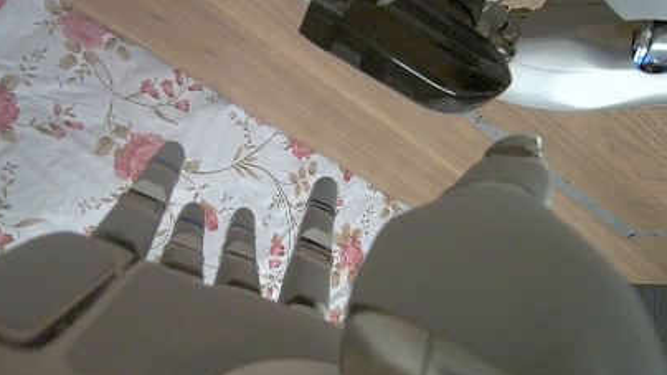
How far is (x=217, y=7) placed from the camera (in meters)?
0.416

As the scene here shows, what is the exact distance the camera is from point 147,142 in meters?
0.509

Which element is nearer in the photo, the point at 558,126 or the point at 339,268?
the point at 558,126

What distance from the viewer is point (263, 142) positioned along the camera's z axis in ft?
2.022

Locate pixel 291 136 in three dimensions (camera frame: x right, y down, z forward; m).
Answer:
(-0.077, -0.081, 0.635)

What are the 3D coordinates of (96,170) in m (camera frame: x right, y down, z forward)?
(-0.329, -0.022, 0.466)

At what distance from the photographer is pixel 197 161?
0.549m

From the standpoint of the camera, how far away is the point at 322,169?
2.212 feet

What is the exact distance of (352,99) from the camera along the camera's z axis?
0.505 metres

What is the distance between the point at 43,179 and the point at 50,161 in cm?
2.4

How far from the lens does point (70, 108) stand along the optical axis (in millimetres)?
462

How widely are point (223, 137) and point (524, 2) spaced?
1.361ft

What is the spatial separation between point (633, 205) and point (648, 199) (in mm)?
24

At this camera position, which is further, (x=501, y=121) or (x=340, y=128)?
(x=340, y=128)

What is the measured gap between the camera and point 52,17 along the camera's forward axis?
46.8 centimetres

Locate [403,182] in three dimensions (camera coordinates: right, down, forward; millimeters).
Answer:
(118, -7, 678)

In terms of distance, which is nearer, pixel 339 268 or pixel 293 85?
pixel 293 85

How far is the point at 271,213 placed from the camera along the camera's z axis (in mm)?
610

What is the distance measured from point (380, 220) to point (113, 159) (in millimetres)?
476

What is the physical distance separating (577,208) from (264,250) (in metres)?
0.476

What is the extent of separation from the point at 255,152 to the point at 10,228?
35.2 cm
